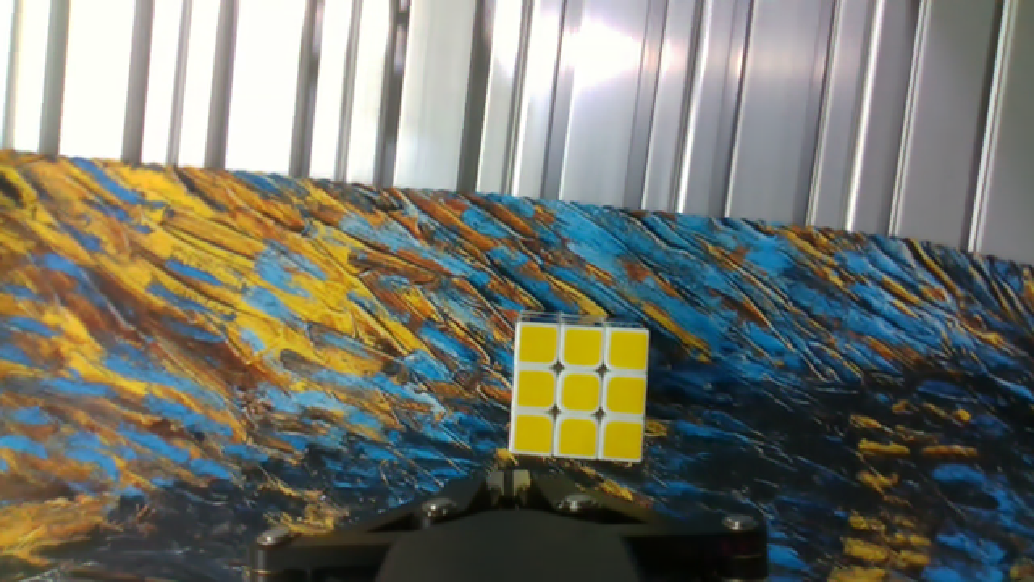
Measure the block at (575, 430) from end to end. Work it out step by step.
Physical size: about 1.9 cm
Endpoints: (574, 456), (577, 414)
Size in the image = sqrt((577 - 574)^2 + (456 - 414)^2) = 42 px
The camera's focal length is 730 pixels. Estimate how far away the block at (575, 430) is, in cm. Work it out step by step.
Distance from the camera = focal length * physical size / size in the image = 730 * 1.9 / 42 = 33.0 cm
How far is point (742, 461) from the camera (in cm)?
34.8
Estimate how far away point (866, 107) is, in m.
0.34
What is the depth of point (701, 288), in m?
0.34
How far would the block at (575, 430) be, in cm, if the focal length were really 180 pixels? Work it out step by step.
Distance from the camera = focal length * physical size / size in the image = 180 * 1.9 / 42 = 8.1 cm
